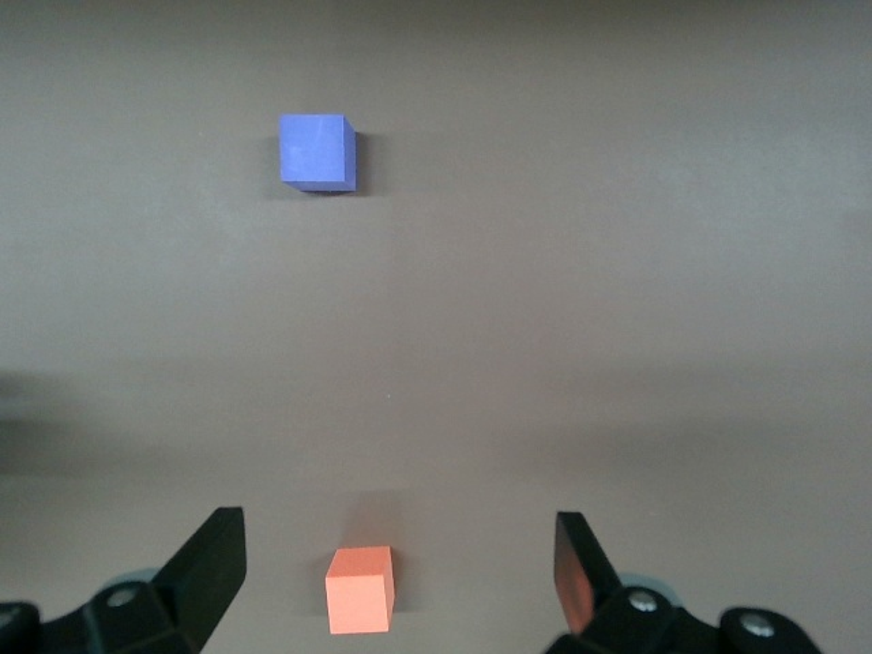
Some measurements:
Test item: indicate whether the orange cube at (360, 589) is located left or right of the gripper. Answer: Confirmed: left.
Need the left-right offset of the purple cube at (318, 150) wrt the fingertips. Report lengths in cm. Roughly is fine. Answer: I'd say 10 centimeters left.
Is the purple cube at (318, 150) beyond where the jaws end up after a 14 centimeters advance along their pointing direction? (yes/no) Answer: yes
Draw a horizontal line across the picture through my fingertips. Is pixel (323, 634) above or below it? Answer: Pixel (323, 634) appears below the fingertips in the picture.
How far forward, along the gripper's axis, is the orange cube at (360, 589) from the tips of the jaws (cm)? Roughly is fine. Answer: Still 34 centimeters.
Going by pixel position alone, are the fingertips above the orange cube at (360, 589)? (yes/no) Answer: Yes.
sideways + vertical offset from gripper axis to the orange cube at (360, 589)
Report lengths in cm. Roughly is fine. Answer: It's 7 centimeters left and 25 centimeters down in the gripper's frame.
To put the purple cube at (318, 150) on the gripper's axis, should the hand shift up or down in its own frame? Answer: Move up.
